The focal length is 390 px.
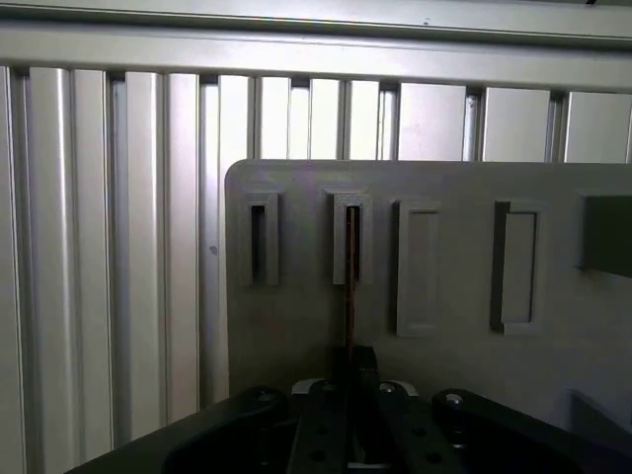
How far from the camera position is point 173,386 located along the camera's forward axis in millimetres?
180

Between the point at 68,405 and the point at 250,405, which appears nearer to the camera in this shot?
the point at 250,405

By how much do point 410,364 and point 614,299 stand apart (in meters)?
0.10

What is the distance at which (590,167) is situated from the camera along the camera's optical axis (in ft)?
0.57

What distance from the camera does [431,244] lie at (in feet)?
0.55

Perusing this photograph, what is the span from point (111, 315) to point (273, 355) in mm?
76

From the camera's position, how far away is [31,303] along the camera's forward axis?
0.17 metres

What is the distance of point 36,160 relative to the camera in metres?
0.17

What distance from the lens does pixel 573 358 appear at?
0.18 meters

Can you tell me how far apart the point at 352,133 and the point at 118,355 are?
14.6 centimetres

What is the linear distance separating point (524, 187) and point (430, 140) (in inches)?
1.83

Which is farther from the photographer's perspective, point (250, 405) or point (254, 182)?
point (254, 182)

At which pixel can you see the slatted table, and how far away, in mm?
(100, 247), 172 mm

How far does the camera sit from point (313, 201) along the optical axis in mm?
166

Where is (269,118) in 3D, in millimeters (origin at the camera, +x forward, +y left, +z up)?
(171, 21, 54)

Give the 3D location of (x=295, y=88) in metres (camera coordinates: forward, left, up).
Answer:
(0.172, 0.009, 0.067)

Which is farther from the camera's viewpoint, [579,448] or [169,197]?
[169,197]

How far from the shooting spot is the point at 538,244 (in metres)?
0.17
